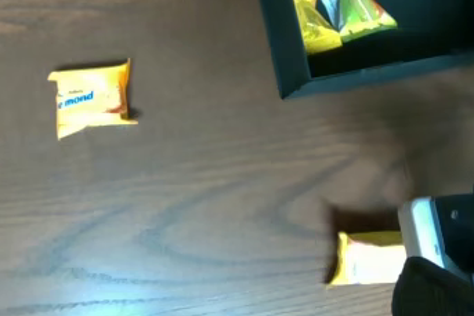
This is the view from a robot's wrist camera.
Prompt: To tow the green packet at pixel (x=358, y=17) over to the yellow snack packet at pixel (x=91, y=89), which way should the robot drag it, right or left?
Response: left

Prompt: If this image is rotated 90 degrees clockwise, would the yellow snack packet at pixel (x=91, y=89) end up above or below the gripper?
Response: above

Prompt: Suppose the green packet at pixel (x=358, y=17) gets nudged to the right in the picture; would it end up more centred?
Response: no

